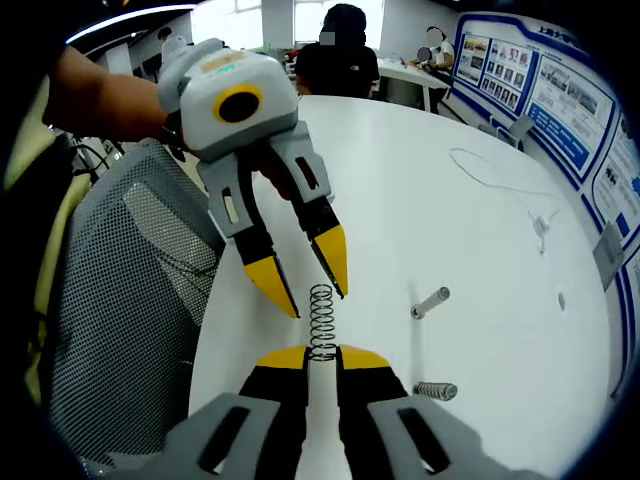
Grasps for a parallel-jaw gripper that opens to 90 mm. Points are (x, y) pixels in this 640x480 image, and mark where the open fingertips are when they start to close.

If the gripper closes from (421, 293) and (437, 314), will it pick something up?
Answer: Yes

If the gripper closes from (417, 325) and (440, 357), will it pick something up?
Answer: No

